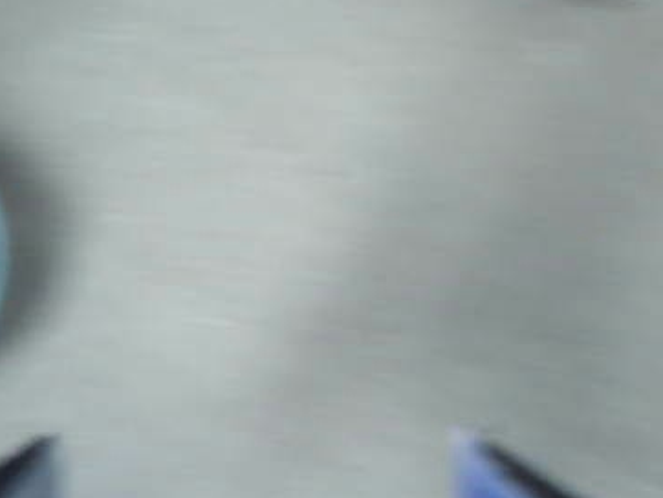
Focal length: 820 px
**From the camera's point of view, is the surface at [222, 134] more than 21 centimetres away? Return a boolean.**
True

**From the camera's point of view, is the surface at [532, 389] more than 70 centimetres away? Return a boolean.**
False

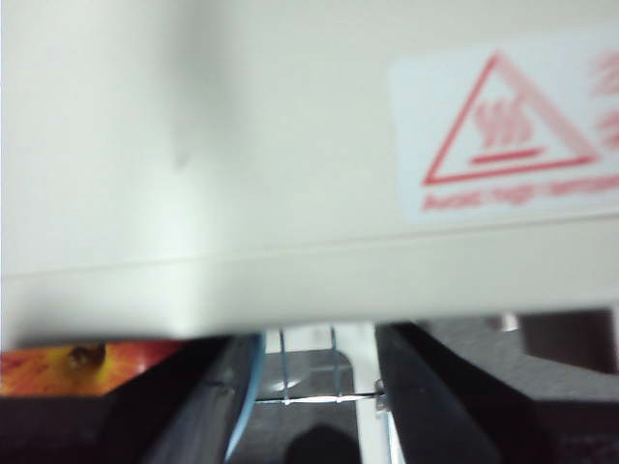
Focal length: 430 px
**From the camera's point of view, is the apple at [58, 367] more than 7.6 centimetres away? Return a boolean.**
True

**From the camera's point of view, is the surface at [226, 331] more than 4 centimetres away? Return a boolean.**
True

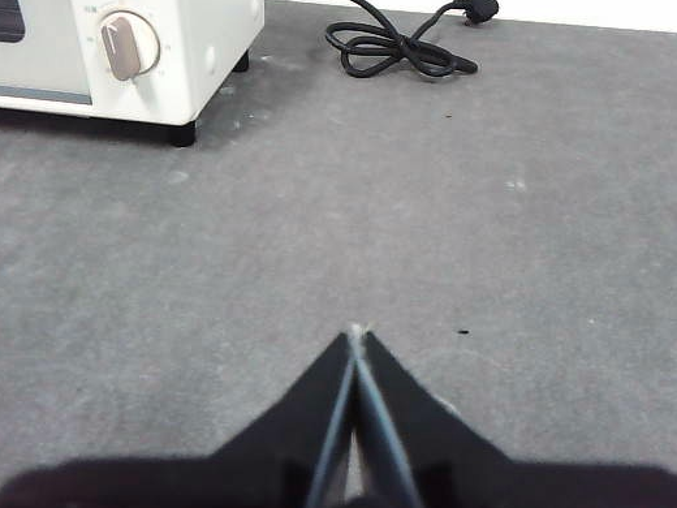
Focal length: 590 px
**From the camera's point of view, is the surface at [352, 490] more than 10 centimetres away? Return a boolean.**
True

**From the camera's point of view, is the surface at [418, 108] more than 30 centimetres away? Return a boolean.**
True

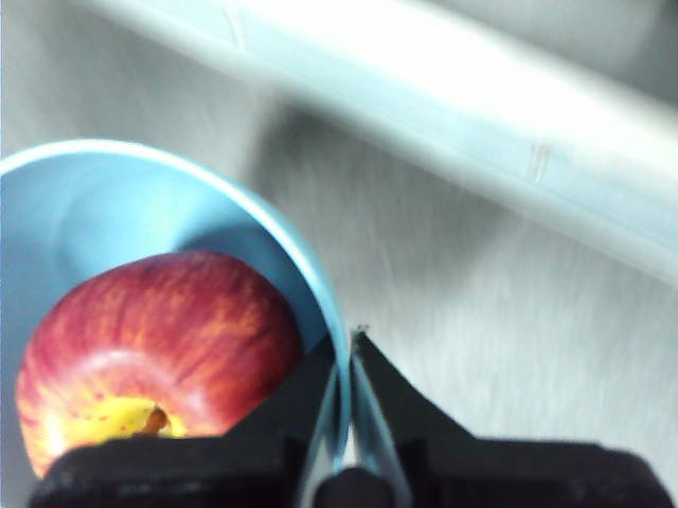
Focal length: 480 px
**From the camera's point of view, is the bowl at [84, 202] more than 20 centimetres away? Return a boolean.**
False

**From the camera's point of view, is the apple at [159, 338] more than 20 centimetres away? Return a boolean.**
False

